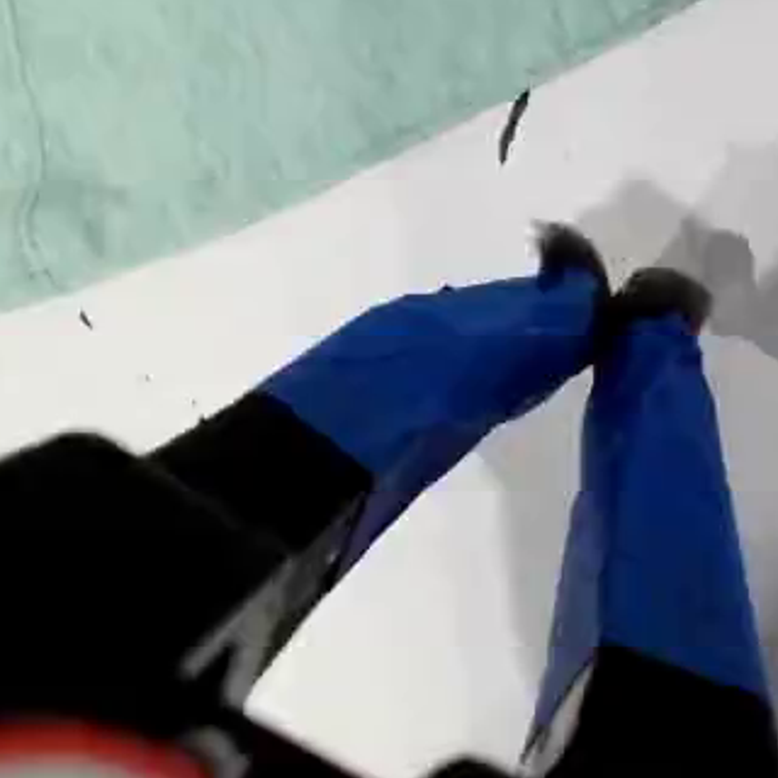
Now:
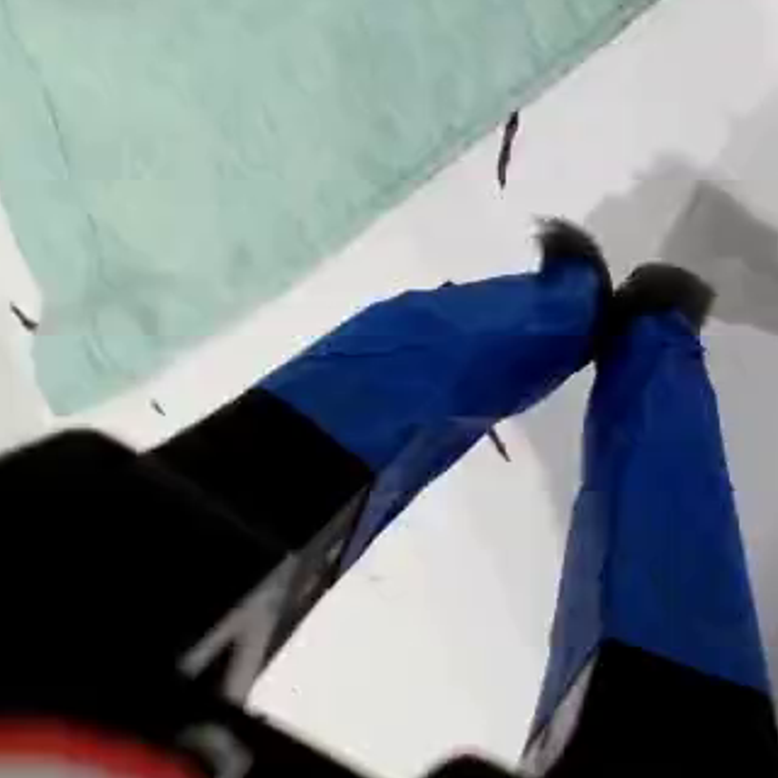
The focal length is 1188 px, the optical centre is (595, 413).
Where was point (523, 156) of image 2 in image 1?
[528, 137]
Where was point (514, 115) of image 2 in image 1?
[525, 93]
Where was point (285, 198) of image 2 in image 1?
[262, 132]
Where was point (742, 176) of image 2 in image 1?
[747, 198]
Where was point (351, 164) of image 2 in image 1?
[340, 110]
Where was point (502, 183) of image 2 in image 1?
[503, 159]
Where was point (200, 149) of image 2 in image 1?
[175, 64]
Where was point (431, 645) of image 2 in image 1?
[350, 603]
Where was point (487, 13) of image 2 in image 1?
out of view
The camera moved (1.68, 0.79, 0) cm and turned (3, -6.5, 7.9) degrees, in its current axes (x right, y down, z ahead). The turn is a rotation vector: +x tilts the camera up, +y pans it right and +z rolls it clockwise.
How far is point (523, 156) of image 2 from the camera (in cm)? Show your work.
Same point in image 1: (528, 137)
Lens distortion: small
With the camera's turn undone = (528, 137) rotated by (-3, 6.5, -7.9) degrees = (630, 205)
Disparity in x = 630 - 523 = 107 px
Pixels from centre = 630 - 595 = 35 px
Depth = (focal length · move right - pixels from centre · move ahead) / disparity = (1188 · 1.68 - 35 · 0) / 107 = (1995.84 - 0) / 107 = 1995.84 / 107 = 18.7 cm
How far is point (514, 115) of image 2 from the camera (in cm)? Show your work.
Same point in image 1: (525, 93)
Lens distortion: small
With the camera's turn undone = (525, 93) rotated by (-3, 6.5, -7.9) degrees = (621, 163)
Disparity in x = 621 - 514 = 107 px
Pixels from centre = 621 - 595 = 26 px
Depth = (focal length · move right - pixels from centre · move ahead) / disparity = (1188 · 1.68 - 26 · 0) / 107 = (1995.84 - 0) / 107 = 1995.84 / 107 = 18.7 cm
